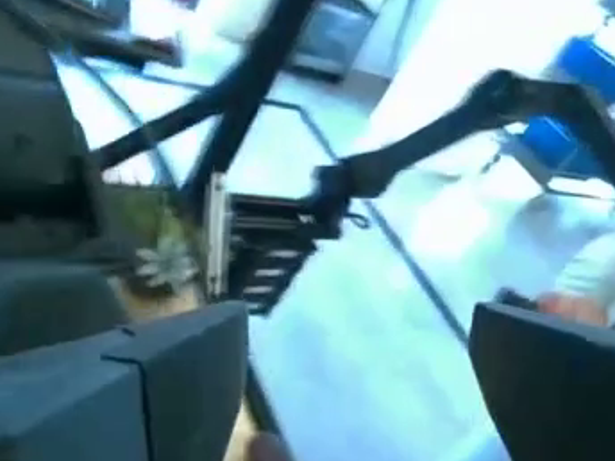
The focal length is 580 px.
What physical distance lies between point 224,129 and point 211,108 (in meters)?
0.03

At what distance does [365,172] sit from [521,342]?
0.83m

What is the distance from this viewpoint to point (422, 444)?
1.93 m

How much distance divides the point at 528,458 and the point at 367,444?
1.84 meters

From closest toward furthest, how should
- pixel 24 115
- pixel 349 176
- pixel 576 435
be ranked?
pixel 576 435, pixel 24 115, pixel 349 176

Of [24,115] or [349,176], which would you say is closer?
[24,115]

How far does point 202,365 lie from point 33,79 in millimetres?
173

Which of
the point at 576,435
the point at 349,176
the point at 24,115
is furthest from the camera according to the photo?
the point at 349,176

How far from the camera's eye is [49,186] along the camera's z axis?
191 mm

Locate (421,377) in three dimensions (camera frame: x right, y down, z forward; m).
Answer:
(0.427, 0.554, 2.183)

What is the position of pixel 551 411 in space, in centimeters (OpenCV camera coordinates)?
(3.6, 2.7, 8.6)

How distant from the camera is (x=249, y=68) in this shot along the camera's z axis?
704 millimetres

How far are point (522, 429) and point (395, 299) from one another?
245.2 cm

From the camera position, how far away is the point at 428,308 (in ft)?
8.46

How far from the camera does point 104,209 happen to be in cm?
20.6

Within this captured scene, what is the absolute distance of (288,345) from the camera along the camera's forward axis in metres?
1.99

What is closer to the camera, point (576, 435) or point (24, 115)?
point (576, 435)

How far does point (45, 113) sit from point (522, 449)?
7.25 inches

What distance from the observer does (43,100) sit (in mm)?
205

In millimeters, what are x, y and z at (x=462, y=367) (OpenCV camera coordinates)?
(628, 555, 2355)

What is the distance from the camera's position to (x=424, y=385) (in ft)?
7.08

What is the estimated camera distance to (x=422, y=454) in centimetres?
189.2
